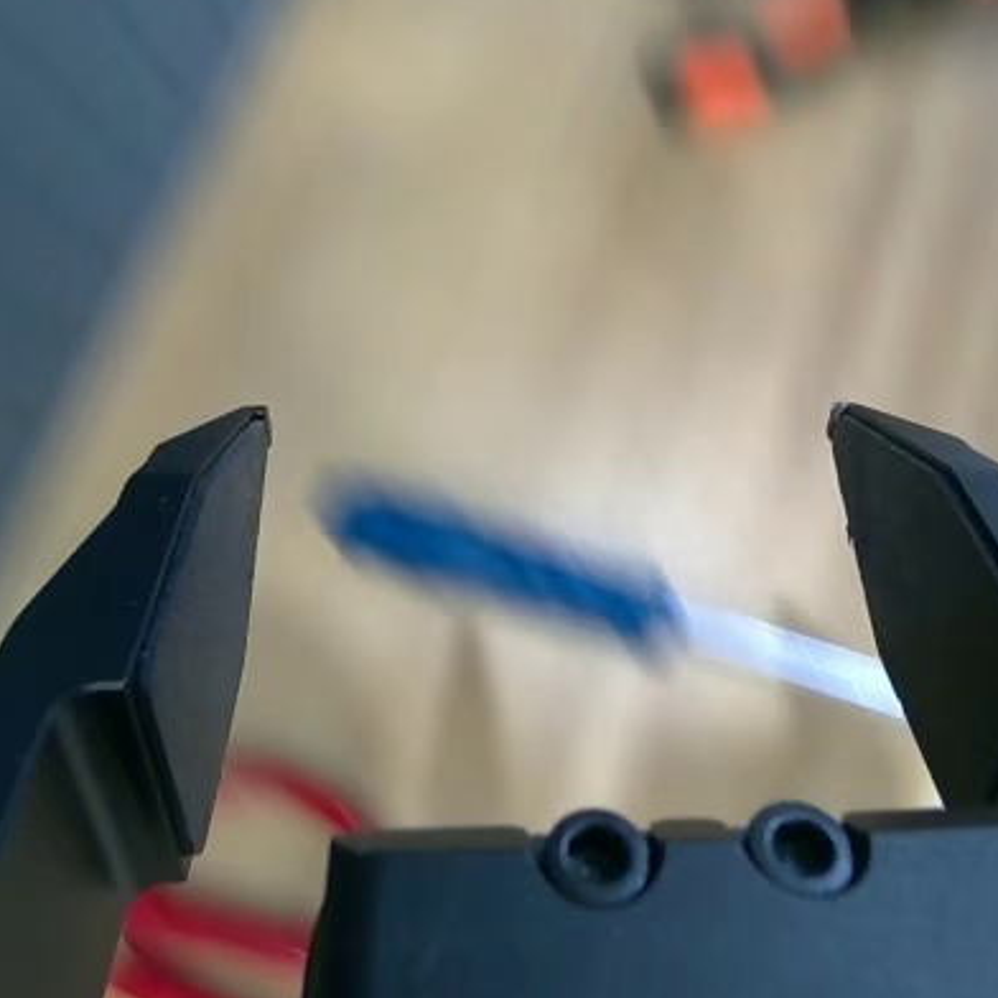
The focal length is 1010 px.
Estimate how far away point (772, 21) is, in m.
0.282
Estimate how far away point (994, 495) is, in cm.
10.0
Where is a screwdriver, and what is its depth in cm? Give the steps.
Pixel: (502, 556)
Endpoints: (604, 633), (629, 561)
Apparent span = √((629 - 604)² + (633 - 561)²) = 76 px
Real span ≈ 1.9 cm
Distance from the camera = focal length × real span / apparent span = 1010 × 1.9 / 76 = 25.2 cm
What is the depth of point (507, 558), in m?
0.255
